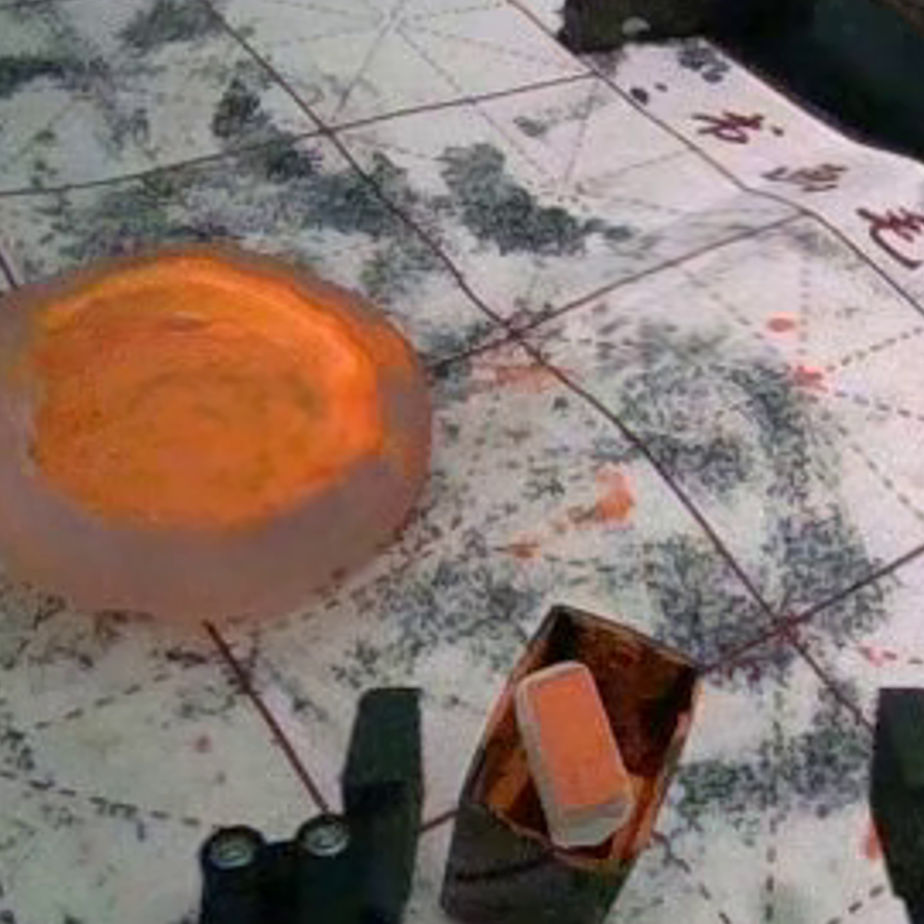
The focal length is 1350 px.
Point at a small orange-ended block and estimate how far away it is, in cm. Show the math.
Pixel: (569, 740)
Endpoints: (546, 667), (600, 840)
Size in pixels = √((600 - 546)² + (840 - 667)²) = 181 px
Physical size ≈ 2.4 cm
Distance = focal length · physical size / size in pixels = 1350 · 2.4 / 181 = 17.9 cm
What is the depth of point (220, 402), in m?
0.28
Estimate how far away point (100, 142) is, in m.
0.37
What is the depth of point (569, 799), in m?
0.17
